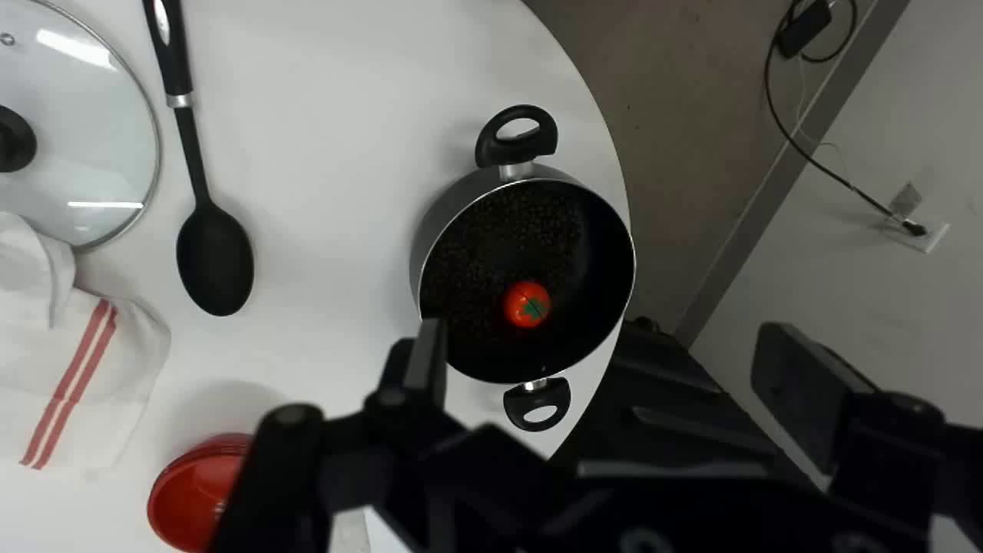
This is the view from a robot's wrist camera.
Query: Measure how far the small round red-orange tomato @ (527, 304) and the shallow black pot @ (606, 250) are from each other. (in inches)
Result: 4.8 in
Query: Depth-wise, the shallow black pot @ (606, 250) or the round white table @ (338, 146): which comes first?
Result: The round white table
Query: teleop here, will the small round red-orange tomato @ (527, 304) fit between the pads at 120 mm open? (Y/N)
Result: Y
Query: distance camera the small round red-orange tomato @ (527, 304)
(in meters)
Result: 0.688 m
